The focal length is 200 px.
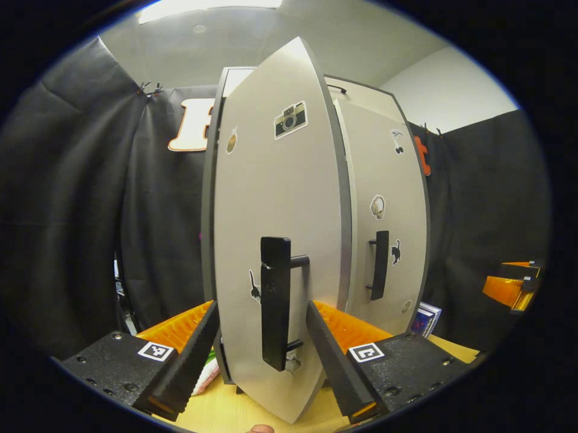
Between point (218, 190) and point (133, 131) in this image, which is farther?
point (133, 131)

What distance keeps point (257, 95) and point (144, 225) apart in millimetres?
569

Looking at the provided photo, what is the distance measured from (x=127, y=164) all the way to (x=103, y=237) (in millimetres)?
294

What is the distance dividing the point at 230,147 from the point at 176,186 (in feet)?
1.346

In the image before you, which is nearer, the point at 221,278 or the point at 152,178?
the point at 221,278

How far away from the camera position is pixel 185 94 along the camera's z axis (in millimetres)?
564

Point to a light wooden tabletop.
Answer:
(235,412)

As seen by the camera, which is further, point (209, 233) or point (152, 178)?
point (152, 178)

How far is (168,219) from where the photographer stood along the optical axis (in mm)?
554

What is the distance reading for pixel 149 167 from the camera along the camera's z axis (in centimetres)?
51.9

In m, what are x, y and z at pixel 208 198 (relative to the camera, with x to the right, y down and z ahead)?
(-0.127, -0.033, 0.285)

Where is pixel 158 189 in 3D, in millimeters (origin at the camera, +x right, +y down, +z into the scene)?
(-439, -109, 536)

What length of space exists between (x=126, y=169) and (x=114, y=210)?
16.6 cm

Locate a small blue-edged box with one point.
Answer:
(427,319)

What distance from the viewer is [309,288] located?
0.484ft

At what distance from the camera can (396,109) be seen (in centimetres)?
41.4

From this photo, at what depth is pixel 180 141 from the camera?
21.64 inches

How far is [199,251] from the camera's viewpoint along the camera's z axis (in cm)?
57.9

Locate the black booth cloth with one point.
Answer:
[79, 210]

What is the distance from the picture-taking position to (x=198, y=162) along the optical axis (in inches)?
22.54
